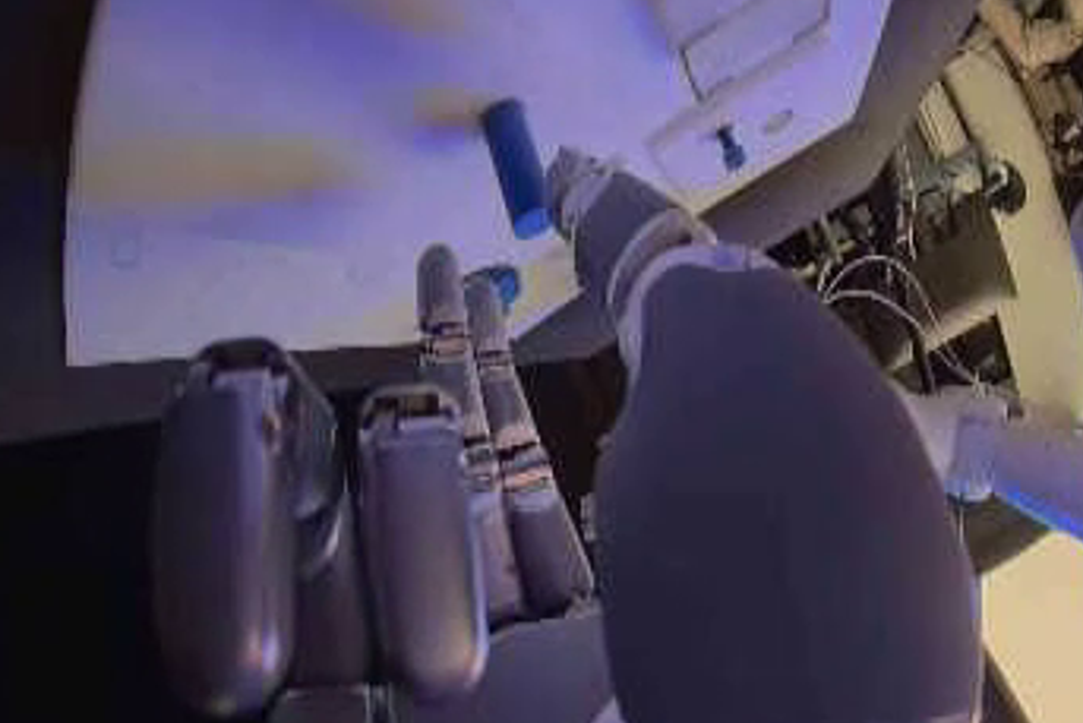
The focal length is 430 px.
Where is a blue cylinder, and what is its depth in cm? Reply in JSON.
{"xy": [506, 131], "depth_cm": 13.9}
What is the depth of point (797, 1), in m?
0.137
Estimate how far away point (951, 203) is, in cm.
118.8
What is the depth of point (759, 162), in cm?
31.8
